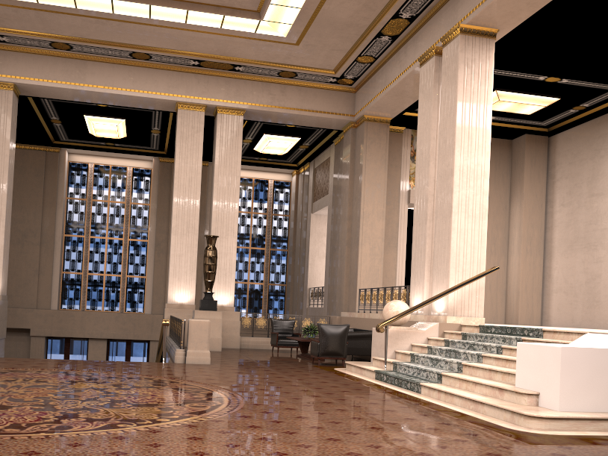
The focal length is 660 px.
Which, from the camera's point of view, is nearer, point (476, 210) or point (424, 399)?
point (424, 399)

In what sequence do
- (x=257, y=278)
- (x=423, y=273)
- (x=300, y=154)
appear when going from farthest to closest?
(x=257, y=278) → (x=300, y=154) → (x=423, y=273)

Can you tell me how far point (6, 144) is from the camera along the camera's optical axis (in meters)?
16.4

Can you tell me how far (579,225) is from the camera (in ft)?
57.6

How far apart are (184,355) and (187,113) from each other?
796 centimetres

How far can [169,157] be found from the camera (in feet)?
78.4

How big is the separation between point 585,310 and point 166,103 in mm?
12079

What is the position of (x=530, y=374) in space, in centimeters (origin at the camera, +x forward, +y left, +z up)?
(721, -250, -161)

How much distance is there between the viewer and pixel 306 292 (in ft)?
74.7

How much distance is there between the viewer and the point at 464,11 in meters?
12.4

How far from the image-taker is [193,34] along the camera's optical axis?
616 inches

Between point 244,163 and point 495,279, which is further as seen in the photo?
point 244,163

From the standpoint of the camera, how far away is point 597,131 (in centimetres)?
1733

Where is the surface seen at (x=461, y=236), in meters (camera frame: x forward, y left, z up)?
(11.96, -2.82, -0.17)

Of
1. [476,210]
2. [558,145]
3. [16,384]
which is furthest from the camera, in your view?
[558,145]

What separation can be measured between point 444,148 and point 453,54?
1699 mm

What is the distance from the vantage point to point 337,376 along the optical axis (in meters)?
10.7

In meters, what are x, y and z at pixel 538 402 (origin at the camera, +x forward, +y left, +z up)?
(7.01, -2.52, -1.88)

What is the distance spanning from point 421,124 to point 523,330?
17.6 feet

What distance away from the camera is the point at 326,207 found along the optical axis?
70.9 ft

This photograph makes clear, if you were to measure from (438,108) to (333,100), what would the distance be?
18.2 ft

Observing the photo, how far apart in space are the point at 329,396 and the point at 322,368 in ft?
13.6
